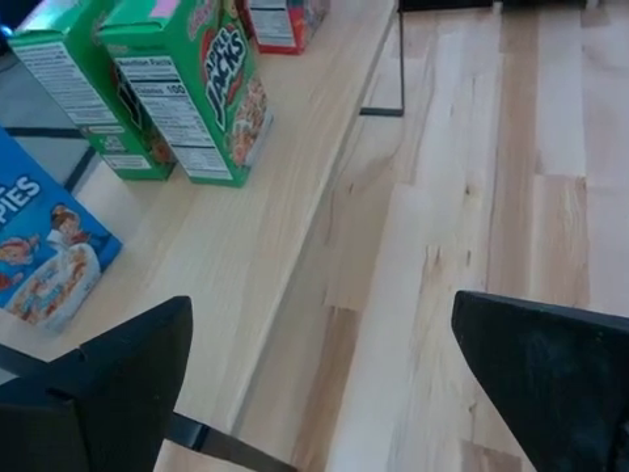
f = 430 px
Q: Need the farther of pixel (195, 353) and pixel (485, 286) from the camera. Answer in a sentence.
A: In terms of distance to the camera, between pixel (195, 353) and pixel (485, 286) the larger belongs to pixel (485, 286).
Q: Could you check which is nearer to the camera, pixel (186, 168) or pixel (564, 239)? Answer in a sentence.
A: Between pixel (186, 168) and pixel (564, 239), the one that comes first in depth is pixel (186, 168).
Q: whats closer to the camera pixel (596, 328) or pixel (304, 236)
Answer in a sentence.
A: Of pixel (596, 328) and pixel (304, 236), the one in front from the camera's view is pixel (596, 328).
Q: What distance is pixel (155, 175) from the camera at in metres? No need to be exact. Answer in a sentence.
A: Seen from the camera, pixel (155, 175) lies at a depth of 0.31 meters.
